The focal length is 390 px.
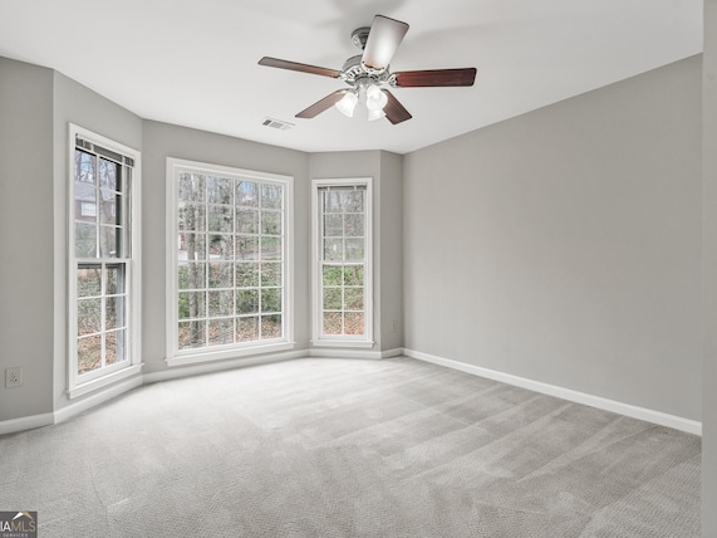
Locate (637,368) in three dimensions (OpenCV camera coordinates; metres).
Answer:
(2.15, 0.77, 2.97)

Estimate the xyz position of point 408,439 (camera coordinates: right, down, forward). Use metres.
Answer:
(0.35, 1.17, 2.65)

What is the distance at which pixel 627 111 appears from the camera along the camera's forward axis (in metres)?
2.99

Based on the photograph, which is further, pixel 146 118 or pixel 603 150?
pixel 146 118

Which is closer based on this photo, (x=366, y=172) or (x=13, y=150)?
(x=13, y=150)

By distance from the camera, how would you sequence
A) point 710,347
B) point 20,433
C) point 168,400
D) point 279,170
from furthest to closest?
1. point 279,170
2. point 168,400
3. point 20,433
4. point 710,347

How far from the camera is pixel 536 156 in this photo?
3.60 meters

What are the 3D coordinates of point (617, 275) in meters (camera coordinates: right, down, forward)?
(2.06, 0.06, 3.07)

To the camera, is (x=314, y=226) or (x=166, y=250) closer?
(x=166, y=250)

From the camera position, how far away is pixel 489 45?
255cm

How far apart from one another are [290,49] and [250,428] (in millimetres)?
2686

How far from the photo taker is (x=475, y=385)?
12.6 feet

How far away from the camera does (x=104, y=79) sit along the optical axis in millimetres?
3058

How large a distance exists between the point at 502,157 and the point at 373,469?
3130 millimetres

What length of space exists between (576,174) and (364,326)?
291 centimetres

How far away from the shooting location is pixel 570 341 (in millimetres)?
3377

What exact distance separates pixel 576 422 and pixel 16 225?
172 inches

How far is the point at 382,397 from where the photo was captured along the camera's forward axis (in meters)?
3.48

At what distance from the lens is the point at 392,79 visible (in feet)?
8.02

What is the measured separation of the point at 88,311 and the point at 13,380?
0.72 metres

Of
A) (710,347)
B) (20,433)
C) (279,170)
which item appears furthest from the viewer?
(279,170)

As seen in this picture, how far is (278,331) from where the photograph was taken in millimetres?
4830

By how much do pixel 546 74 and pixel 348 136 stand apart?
83.2 inches
